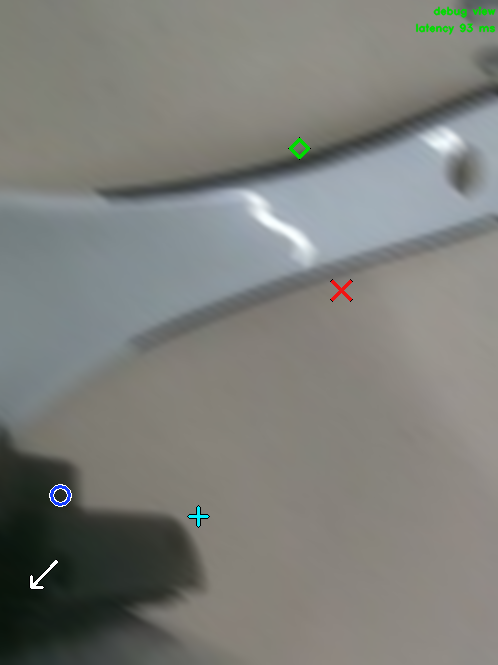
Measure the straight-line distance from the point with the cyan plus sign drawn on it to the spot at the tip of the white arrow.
68 millimetres
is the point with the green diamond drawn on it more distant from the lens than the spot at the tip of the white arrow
yep
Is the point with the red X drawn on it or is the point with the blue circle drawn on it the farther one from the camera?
the point with the red X drawn on it
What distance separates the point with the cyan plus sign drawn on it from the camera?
141 millimetres
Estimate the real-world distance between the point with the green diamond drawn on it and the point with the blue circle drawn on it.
68 millimetres
